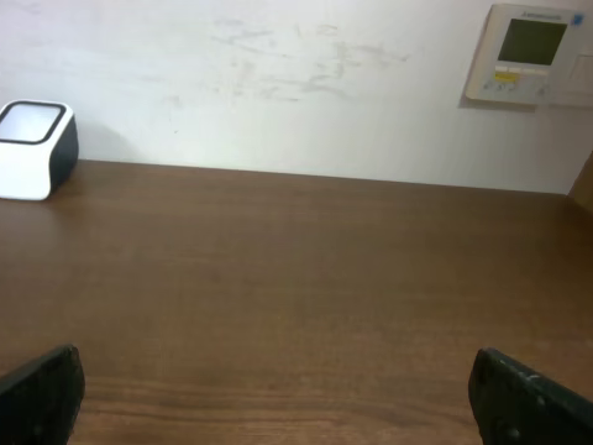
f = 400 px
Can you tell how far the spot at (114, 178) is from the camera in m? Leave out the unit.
0.549

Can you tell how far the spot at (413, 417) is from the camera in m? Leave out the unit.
0.282

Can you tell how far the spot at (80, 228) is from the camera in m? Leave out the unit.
0.433

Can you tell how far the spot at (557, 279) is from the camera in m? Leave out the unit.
0.468

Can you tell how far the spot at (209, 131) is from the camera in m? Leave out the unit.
0.601

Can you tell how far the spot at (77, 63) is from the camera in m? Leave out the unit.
0.533

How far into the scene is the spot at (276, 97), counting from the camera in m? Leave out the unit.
0.588

